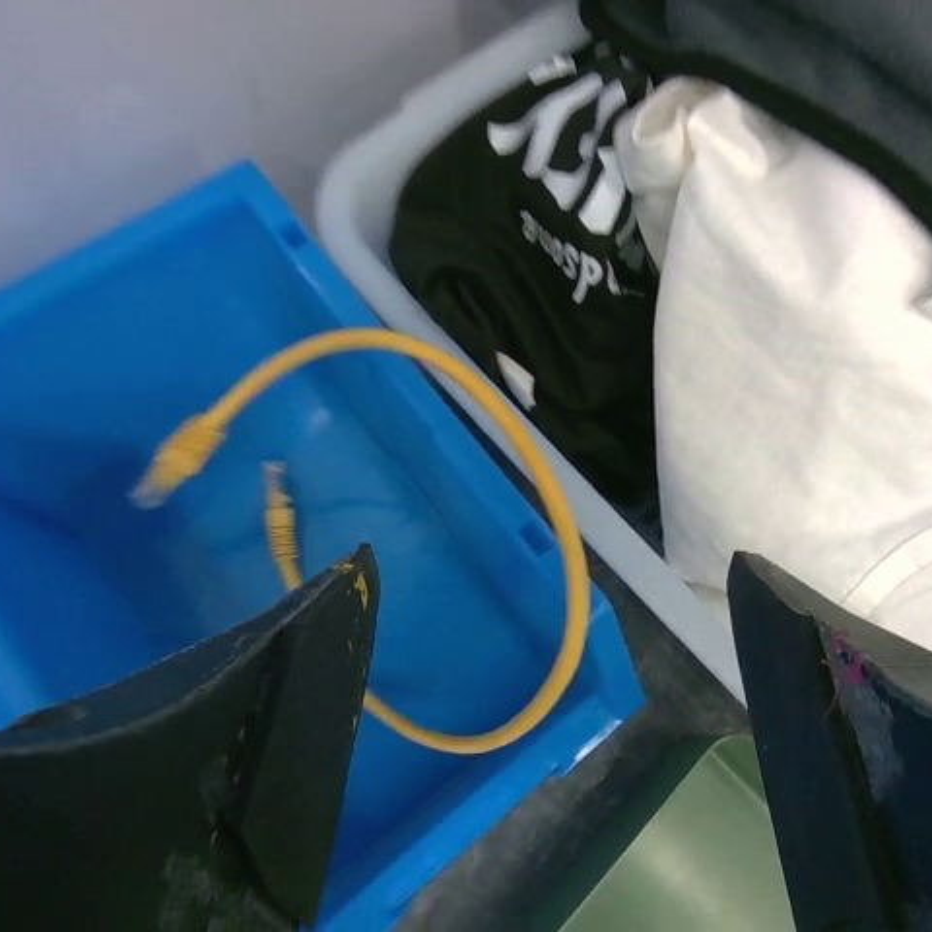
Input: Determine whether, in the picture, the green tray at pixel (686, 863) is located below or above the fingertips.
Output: Below
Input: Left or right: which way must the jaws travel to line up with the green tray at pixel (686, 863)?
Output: Right
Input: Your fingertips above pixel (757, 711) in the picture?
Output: Yes
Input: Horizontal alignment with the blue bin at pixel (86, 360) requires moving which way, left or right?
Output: Left
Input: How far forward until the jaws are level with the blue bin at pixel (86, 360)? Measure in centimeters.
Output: ~13.0 centimeters
